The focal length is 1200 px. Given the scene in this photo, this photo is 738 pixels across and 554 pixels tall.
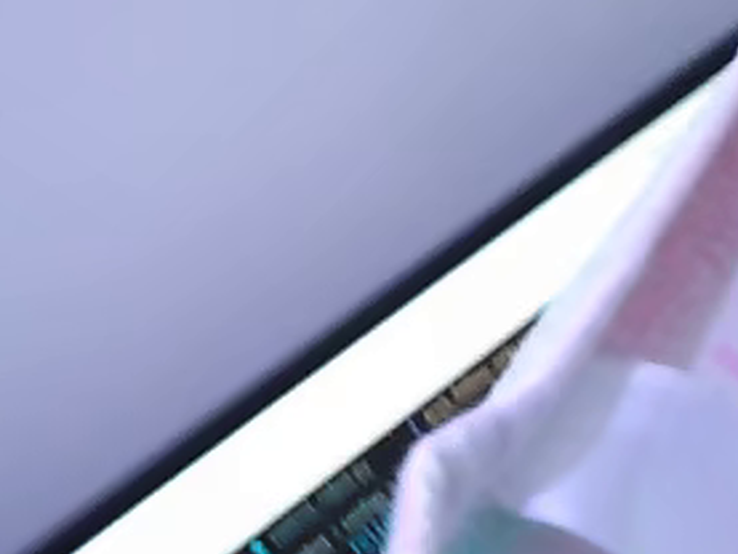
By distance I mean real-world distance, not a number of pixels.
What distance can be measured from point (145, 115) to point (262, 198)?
0.152 feet

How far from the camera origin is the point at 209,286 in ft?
1.309

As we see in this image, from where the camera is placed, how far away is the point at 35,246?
15.11 inches

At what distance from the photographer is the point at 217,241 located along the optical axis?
1.313 ft

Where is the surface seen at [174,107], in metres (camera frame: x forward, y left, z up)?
(0.398, 0.064, 0.055)

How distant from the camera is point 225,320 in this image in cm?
40.0

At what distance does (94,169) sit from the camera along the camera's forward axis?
1.280ft

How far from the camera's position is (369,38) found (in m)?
0.418

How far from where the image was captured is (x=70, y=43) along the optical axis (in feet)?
1.278

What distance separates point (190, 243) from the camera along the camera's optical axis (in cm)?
39.8

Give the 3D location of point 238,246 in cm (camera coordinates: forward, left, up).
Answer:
(40.2, 4.4, 1.0)

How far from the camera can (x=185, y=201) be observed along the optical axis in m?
0.398

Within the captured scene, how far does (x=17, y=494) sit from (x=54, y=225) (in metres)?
0.087

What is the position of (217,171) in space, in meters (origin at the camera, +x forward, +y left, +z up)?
(0.401, 0.050, 0.035)
